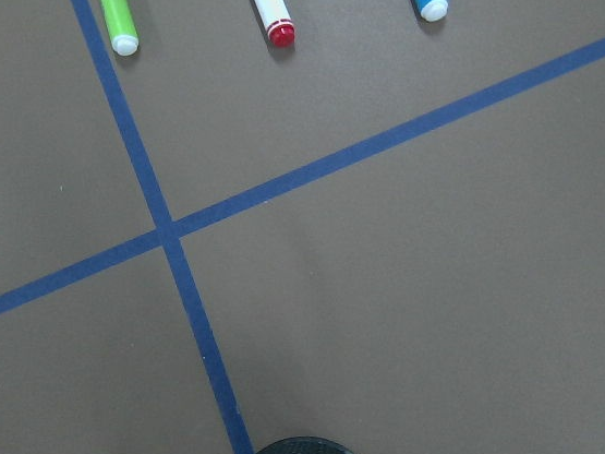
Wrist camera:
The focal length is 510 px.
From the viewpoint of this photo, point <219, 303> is 290 mm away.
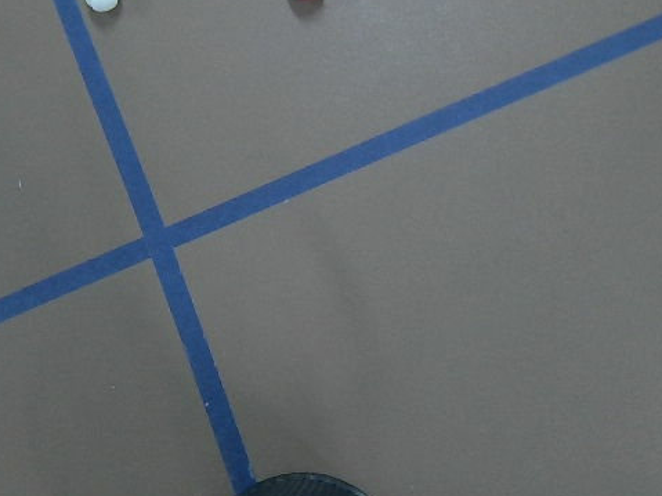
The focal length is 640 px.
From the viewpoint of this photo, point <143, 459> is 258 mm away.
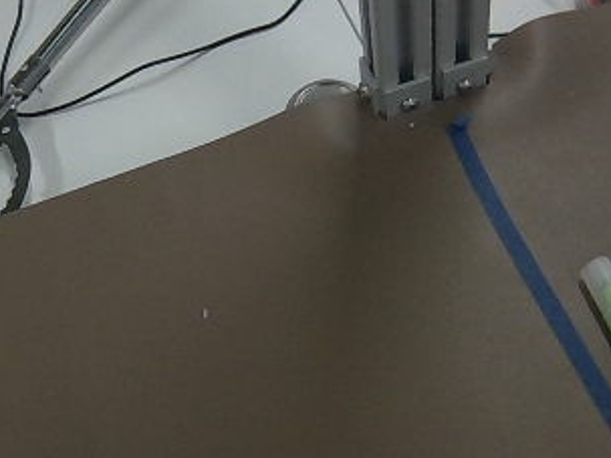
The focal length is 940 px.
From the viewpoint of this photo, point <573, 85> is 539 mm away.
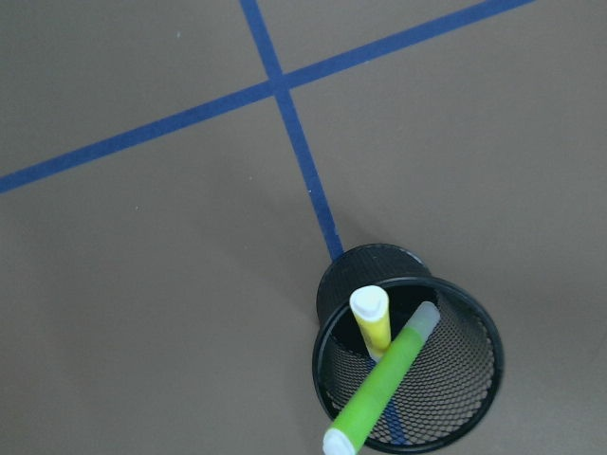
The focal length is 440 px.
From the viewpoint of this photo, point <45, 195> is 295 mm away.
